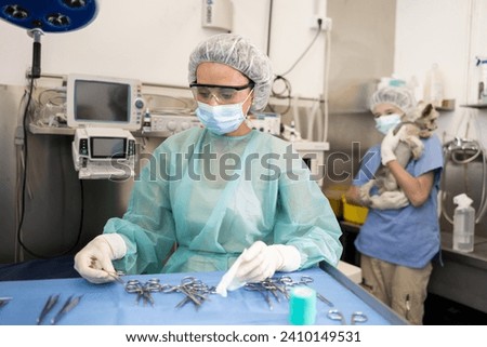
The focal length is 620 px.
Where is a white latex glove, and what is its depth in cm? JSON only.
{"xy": [266, 261], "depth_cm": 160.5}
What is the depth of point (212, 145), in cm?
199.0
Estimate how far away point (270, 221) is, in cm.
189.9
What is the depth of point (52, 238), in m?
2.79
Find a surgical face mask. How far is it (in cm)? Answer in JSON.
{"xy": [221, 117], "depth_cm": 192.6}
